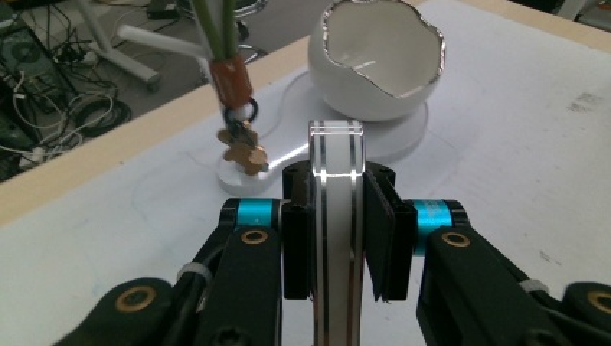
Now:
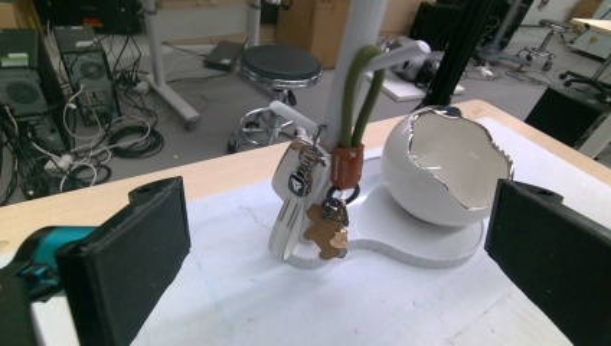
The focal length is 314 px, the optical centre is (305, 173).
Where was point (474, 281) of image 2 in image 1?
[421, 168]
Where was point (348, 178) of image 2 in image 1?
[235, 94]
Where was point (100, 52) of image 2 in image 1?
[25, 30]
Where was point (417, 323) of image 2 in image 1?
hidden
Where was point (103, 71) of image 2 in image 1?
[37, 50]
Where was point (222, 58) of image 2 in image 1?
[166, 4]
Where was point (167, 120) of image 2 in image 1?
[128, 87]
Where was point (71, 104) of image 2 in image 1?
[18, 95]
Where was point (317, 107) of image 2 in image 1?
[279, 33]
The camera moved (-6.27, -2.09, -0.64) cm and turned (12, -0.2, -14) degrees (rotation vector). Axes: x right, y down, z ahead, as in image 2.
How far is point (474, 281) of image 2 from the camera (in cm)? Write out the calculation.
Same point in image 1: (421, 168)
Lens distortion: small
Without the rotation = (421, 168) rotated by (-12, 0.2, 14) degrees = (415, 263)
Shift in x = 415 − 474 = -59 px
Pixels from centre = 415 − 305 = 110 px
Depth = (focal length × move right − pixels from centre × move ahead) / shift = (314 × (-6.27) − 110 × (-0.64)) / (-59) = (-1968.78 − (-70.4)) / (-59) = -1898.38 / (-59) = 32.2 cm
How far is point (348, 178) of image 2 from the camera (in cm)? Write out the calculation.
Same point in image 1: (235, 94)
Lens distortion: small
Without the rotation = (235, 94) rotated by (-12, 0.2, 14) degrees = (251, 147)
Shift in x = 251 − 348 = -97 px
Pixels from centre = 251 − 305 = -54 px
Depth = (focal length × move right − pixels from centre × move ahead) / shift = (314 × (-6.27) − (-54) × (-0.64)) / (-97) = (-1968.78 − 34.56) / (-97) = -2003.34 / (-97) = 20.7 cm
